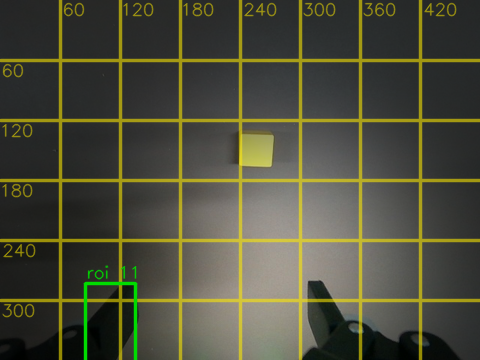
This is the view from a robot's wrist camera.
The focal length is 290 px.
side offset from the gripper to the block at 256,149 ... right: 3.7 cm
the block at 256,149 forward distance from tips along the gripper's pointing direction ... 29.3 cm
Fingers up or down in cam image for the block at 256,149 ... up
